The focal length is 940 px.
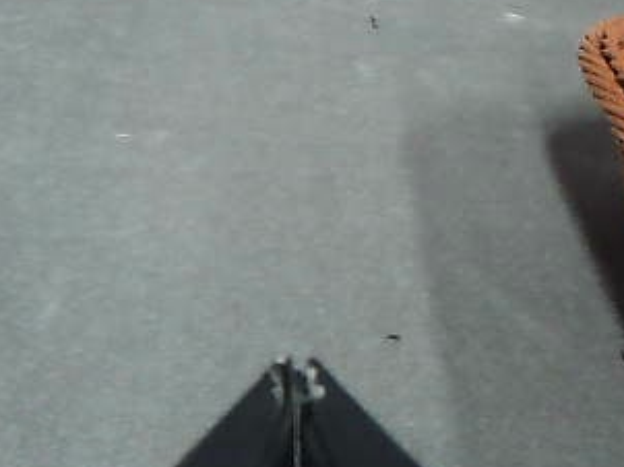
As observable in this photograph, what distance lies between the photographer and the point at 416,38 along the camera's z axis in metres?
0.48

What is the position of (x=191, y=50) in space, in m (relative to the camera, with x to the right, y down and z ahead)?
(-0.060, -0.092, 0.465)

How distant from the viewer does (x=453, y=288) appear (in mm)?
324

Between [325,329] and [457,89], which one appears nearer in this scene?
[325,329]

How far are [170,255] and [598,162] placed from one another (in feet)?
0.60

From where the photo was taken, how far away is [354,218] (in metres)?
0.36

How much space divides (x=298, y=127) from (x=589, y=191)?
125 mm

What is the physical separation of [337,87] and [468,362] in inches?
7.24

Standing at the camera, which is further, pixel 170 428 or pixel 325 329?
pixel 325 329

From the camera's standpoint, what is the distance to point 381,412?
10.97 inches

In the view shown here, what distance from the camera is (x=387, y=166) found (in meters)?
0.39

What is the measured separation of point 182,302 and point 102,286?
0.03m

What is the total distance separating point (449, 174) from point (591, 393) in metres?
0.12

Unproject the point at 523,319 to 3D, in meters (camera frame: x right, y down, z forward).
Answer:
(0.070, 0.028, 0.313)

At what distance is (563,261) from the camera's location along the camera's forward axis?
13.33 inches

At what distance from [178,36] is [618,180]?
0.23 meters

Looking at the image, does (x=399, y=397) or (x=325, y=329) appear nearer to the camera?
(x=399, y=397)

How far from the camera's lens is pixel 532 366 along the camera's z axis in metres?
0.29

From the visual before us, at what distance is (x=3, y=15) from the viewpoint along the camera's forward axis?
494 millimetres

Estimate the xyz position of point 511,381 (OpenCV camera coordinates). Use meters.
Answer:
(0.061, 0.045, 0.290)

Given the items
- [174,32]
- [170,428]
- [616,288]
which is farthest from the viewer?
[174,32]

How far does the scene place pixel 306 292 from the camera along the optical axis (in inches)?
12.66

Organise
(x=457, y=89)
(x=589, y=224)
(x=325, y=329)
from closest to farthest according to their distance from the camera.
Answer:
(x=325, y=329) < (x=589, y=224) < (x=457, y=89)
